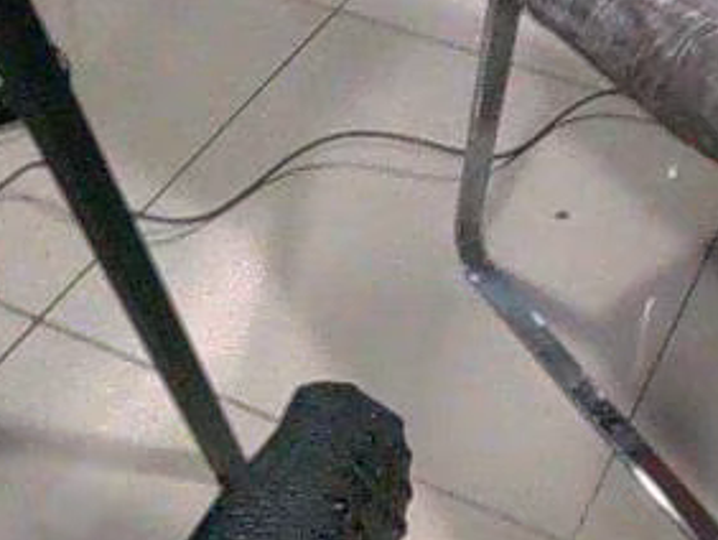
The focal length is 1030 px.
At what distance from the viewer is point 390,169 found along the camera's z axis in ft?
3.61

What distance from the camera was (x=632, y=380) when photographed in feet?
2.95

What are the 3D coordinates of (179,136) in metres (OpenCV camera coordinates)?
(-0.188, -0.141, 1.170)

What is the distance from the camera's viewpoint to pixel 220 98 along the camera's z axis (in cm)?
120.1

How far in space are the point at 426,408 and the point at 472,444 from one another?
2.19 inches

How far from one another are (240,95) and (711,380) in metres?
0.61

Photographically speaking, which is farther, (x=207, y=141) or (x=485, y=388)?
(x=207, y=141)

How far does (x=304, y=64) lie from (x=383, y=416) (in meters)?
1.16

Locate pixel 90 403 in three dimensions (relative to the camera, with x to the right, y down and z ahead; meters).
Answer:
(-0.237, 0.122, 0.968)

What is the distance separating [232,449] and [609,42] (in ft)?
1.48

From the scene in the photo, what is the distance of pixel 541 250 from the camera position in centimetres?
100.7

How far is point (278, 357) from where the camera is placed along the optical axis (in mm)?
967

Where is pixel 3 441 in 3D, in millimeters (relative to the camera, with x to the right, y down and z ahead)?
(-306, 153, 955)

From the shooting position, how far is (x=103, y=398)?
0.97 meters

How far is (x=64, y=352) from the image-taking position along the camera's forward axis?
1008 millimetres

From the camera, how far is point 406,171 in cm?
109.7

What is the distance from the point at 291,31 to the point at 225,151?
0.20 m

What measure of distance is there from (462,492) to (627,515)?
0.460 ft

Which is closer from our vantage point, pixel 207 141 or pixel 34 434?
pixel 34 434

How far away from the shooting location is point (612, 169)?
106.5 centimetres
